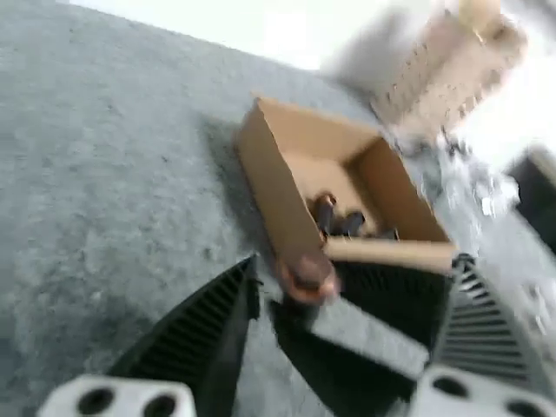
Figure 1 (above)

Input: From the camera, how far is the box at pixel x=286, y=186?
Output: 0.287 meters.
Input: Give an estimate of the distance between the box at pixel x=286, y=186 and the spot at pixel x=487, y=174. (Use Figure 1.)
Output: 0.398 meters.
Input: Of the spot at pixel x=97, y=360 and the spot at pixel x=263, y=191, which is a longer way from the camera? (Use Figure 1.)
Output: The spot at pixel x=263, y=191.
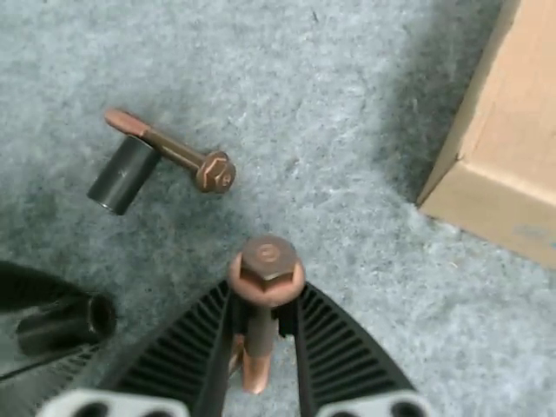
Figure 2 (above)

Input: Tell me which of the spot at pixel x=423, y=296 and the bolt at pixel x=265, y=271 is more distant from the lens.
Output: The spot at pixel x=423, y=296.
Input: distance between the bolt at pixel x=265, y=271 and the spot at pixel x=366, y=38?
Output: 0.146 meters.
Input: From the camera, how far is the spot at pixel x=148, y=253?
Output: 0.174 meters.
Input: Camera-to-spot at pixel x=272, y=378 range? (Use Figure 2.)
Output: 0.154 meters.
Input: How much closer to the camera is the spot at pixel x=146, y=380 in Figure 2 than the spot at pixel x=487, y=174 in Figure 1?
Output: 0.478 meters.
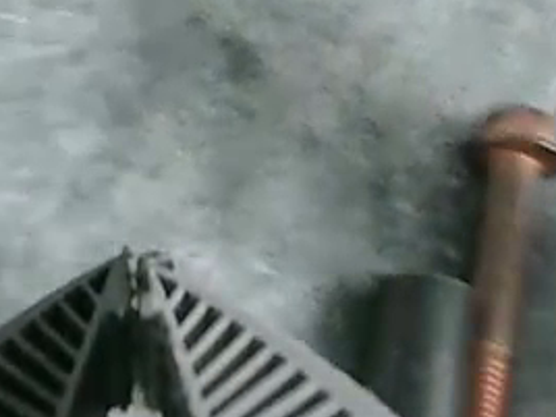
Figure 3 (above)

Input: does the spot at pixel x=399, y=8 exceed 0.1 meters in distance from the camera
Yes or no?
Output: Yes.
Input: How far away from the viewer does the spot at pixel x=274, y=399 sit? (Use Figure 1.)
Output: 0.207 meters.
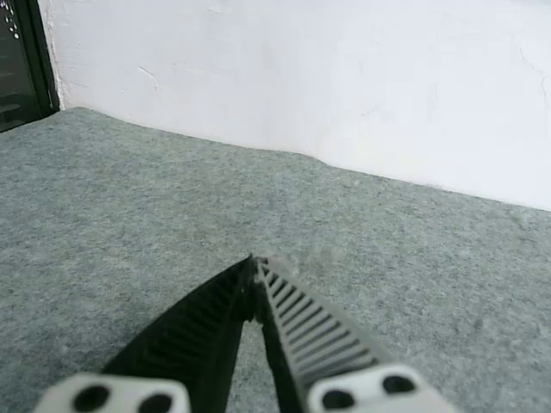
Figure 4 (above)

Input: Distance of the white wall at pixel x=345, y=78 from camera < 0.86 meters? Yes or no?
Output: Yes.
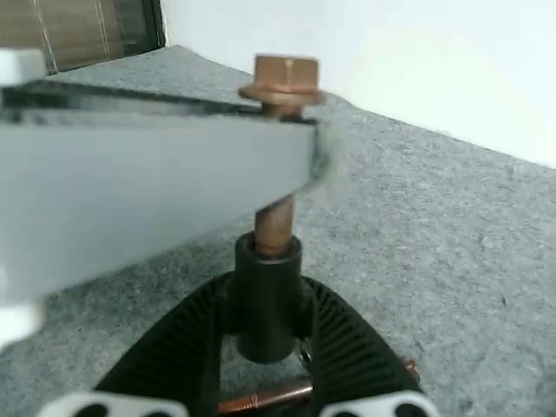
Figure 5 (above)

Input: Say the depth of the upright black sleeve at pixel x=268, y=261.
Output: 0.101 meters.
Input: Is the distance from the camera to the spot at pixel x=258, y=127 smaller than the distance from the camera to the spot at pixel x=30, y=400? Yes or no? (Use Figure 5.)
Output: Yes.
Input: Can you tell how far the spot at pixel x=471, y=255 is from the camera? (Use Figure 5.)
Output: 0.286 meters.
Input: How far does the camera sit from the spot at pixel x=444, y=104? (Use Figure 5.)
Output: 0.428 meters.
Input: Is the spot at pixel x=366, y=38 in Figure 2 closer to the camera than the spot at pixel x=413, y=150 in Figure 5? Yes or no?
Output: Yes.
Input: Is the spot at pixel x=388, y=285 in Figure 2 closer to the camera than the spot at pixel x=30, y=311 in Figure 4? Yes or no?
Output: Yes.
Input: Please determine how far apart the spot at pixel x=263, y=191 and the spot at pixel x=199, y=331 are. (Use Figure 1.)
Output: 0.212 meters.
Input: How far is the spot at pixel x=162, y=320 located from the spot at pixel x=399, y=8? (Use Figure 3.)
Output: 0.107 meters.
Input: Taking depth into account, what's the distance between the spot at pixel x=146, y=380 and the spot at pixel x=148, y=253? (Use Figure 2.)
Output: 0.101 meters.
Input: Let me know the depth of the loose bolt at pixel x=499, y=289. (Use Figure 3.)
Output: 0.178 meters.
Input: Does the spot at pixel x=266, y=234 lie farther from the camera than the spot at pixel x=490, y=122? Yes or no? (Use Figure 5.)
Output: No.
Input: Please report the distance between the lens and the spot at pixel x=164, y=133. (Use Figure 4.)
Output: 0.488 meters.
